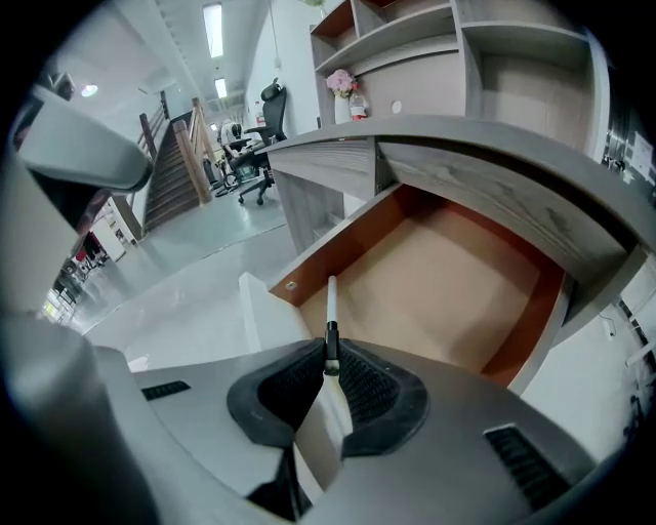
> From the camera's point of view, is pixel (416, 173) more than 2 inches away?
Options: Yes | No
Yes
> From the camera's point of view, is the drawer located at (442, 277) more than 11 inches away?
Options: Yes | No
No
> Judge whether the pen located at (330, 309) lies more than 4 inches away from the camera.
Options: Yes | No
Yes
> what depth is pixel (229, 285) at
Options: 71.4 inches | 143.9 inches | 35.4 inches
35.4 inches
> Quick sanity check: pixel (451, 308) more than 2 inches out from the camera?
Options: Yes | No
Yes
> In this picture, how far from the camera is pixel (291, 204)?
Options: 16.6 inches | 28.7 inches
28.7 inches
